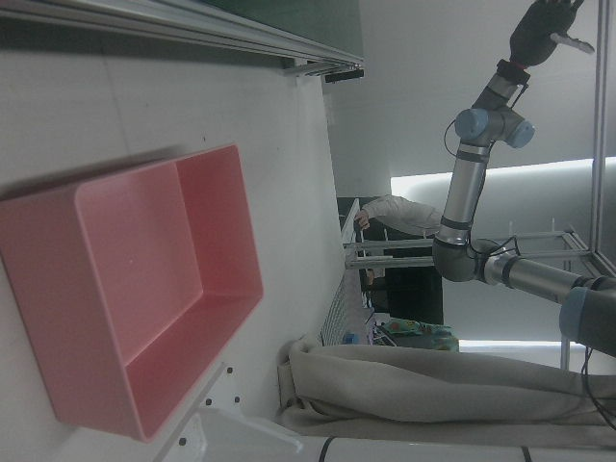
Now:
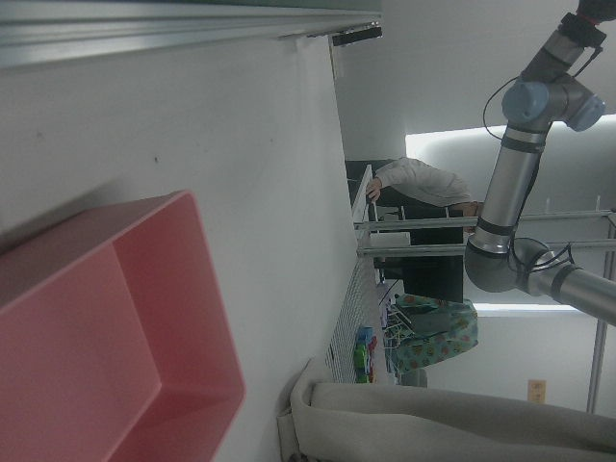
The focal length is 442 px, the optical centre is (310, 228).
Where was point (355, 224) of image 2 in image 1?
[344, 244]
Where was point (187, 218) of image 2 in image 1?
[232, 163]
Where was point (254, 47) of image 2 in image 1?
[266, 77]
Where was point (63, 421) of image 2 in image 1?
[150, 283]
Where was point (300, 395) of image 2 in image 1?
[297, 348]
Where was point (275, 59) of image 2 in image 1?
[281, 89]
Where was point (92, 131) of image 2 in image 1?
[172, 110]
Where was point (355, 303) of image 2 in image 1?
[343, 308]
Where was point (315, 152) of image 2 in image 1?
[310, 168]
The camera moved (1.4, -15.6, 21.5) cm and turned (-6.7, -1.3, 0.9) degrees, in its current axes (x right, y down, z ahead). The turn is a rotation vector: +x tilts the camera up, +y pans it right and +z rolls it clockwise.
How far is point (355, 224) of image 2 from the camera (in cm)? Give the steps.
Same point in image 1: (344, 244)
Lens distortion: small
With the camera's turn undone = (344, 244) rotated by (6.7, 1.3, -0.9) degrees = (354, 192)
Shift in y = 192 − 224 = -32 px
Pixels from centre = 192 − 228 = -36 px
Depth = (focal length × move down − pixels from centre × move ahead) / shift = (442 × (-15.6) − (-36) × 21.5) / (-32) = (-6895.2 − (-774)) / (-32) = -6121.2 / (-32) = 191.3 cm
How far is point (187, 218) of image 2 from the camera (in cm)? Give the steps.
Same point in image 1: (232, 163)
Lens distortion: small
With the camera's turn undone = (232, 163) rotated by (6.7, 1.3, -0.9) degrees = (239, 111)
Shift in y = 111 − 218 = -107 px
Pixels from centre = 111 − 228 = -117 px
Depth = (focal length × move down − pixels from centre × move ahead) / shift = (442 × (-15.6) − (-117) × 21.5) / (-107) = (-6895.2 − (-2515.5)) / (-107) = -4379.7 / (-107) = 40.9 cm
